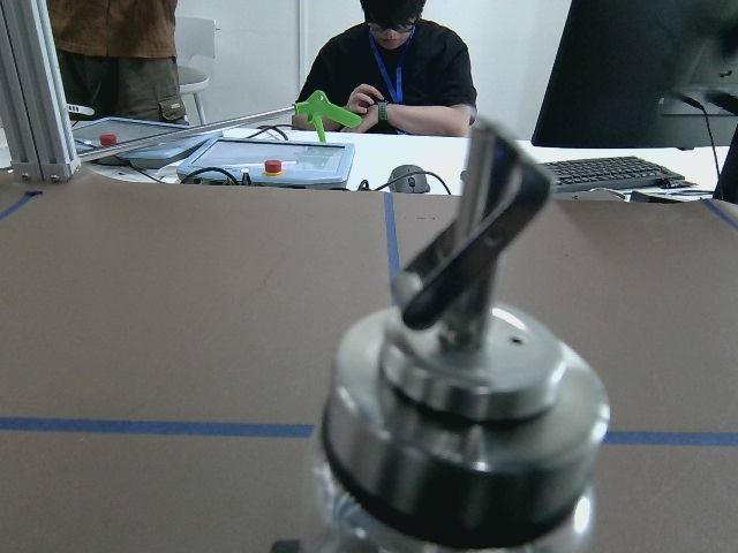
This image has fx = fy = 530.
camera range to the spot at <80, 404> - 31.6 cm
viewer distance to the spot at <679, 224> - 61.7 cm
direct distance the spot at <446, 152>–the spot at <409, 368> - 107.3 cm
